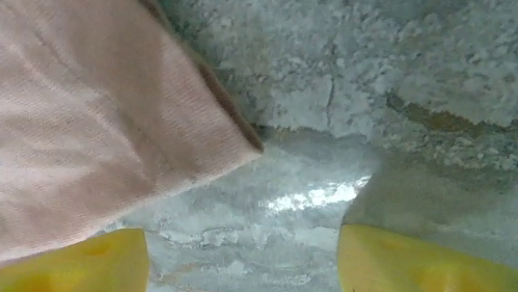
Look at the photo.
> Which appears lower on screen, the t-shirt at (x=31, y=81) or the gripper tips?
the gripper tips
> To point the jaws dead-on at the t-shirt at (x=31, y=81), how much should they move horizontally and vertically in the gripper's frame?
left: 1.7 in; up: 1.5 in
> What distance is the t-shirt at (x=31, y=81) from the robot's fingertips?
2.3 in
